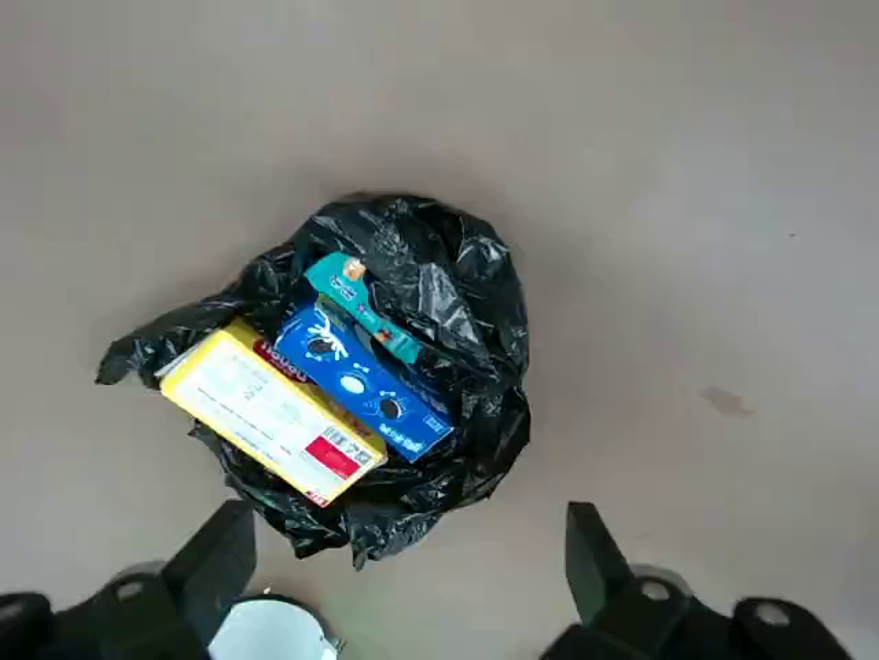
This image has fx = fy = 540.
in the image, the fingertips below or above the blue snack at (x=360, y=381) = below
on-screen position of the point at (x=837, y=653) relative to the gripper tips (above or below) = below
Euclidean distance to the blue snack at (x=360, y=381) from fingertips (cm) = 32.3
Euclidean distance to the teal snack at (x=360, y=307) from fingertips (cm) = 31.2
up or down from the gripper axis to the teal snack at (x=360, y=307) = up
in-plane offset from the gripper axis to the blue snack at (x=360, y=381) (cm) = left: 6.9 and down: 2.8
